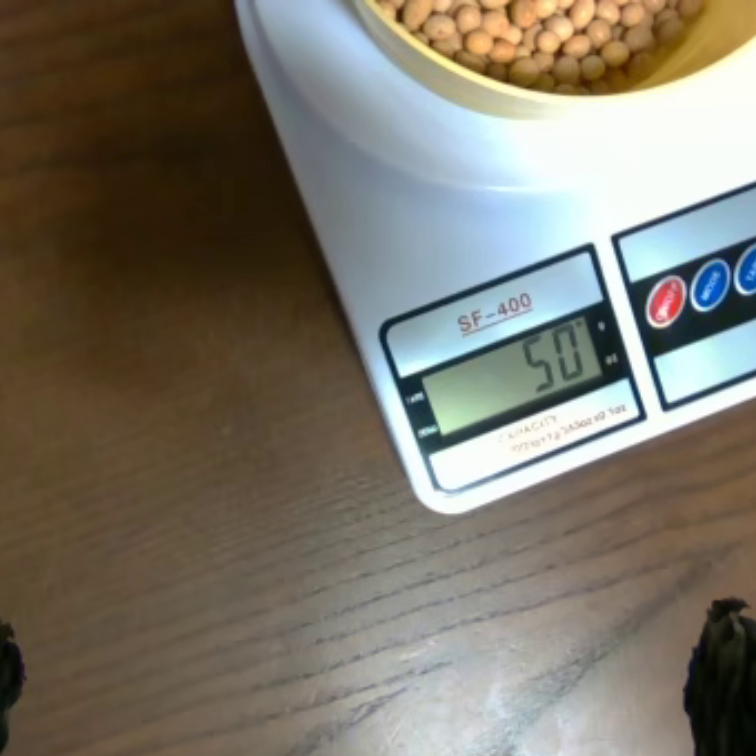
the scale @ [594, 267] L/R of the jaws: Right
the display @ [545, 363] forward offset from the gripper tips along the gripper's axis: 12.5 centimetres
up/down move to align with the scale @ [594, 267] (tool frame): 1.5 centimetres up
